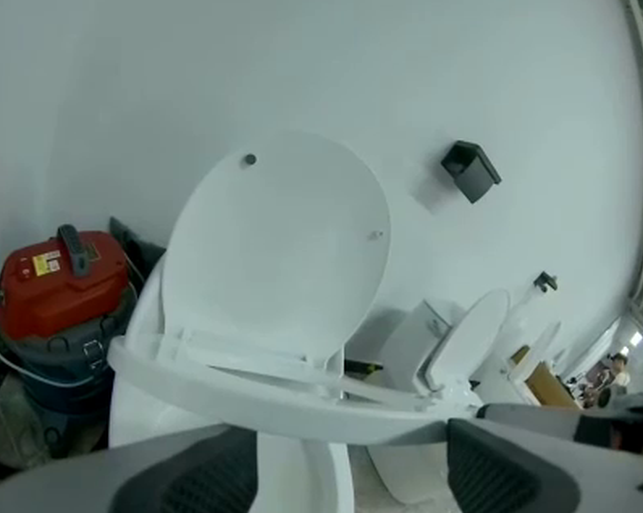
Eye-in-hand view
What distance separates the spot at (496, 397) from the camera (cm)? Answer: 113.7 cm
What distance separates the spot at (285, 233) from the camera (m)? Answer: 0.409 m
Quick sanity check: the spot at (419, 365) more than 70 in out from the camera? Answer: No
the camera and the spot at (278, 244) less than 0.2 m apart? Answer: No
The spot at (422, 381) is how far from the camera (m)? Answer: 0.738 m
